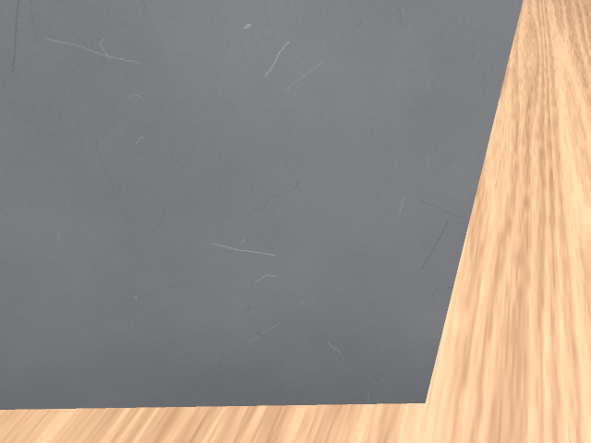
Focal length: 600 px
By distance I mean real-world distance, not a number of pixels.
Q: What is the Euclidean distance between the spot at pixel 286,341 and the spot at pixel 76,92?
A: Roughly 94 millimetres
Q: Depth estimate for the spot at pixel 286,341, please.
A: Roughly 184 millimetres
Q: What distance is the spot at pixel 76,92 from the camera at?
A: Roughly 138 millimetres
